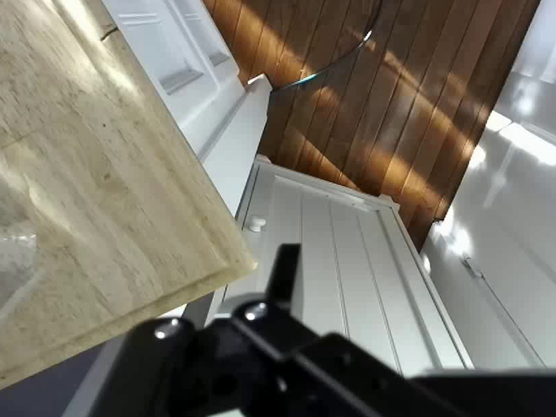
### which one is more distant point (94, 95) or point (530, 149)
point (530, 149)

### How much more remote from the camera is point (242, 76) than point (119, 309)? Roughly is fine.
858 millimetres

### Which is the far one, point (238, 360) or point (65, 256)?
point (65, 256)

